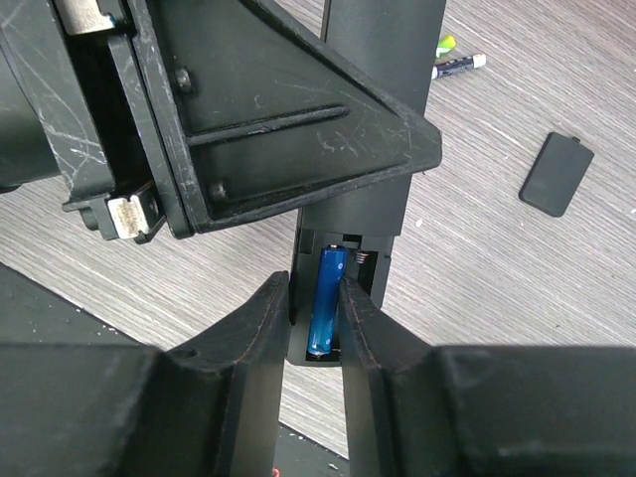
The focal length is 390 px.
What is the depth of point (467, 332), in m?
0.305
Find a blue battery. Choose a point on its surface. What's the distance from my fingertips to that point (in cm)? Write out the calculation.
Where the fingertips would meet: pixel (312, 285), depth ≈ 14.9 cm
Blue battery: pixel (332, 255), depth ≈ 13.5 cm
Forward = object depth - fingertip depth = 13.5 - 14.9 = -1.4 cm
Right of the fingertips ≈ 0.7 cm
Down from the fingertips ≈ -1.2 cm
Distance = sqrt(forward^2 + right^2 + down^2) = sqrt((-1.4)^2 + 0.7^2 + (-1.2)^2) = 2.0 cm
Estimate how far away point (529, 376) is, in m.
0.033
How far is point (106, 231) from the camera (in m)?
0.085
